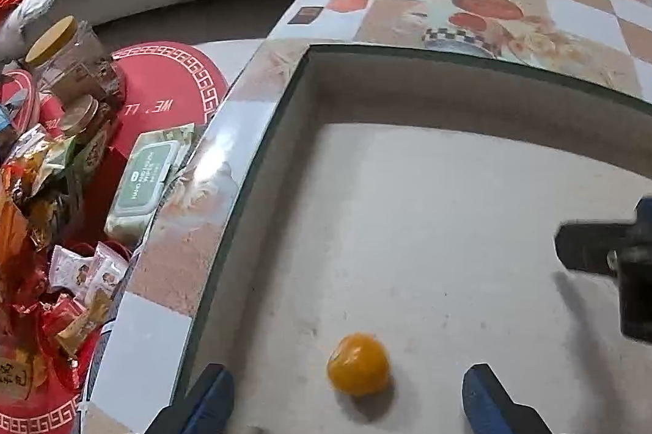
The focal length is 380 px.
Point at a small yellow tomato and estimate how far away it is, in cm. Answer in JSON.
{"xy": [358, 364], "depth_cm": 12.4}
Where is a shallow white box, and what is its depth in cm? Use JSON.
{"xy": [497, 96], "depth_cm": 16.4}
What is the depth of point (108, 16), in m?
1.109
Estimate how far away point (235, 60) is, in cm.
102.1
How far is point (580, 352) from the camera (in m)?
0.130
